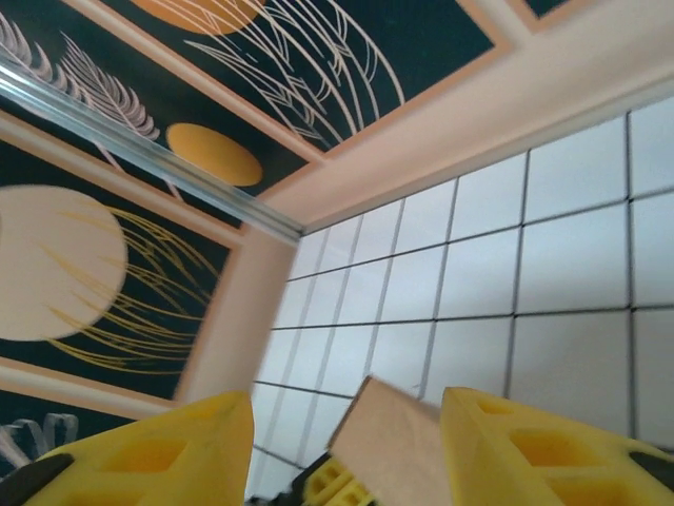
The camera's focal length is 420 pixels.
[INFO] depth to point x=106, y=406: 68 cm
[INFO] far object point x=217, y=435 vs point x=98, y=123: point x=98, y=123
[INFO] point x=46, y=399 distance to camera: 63 cm
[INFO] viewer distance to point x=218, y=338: 80 cm
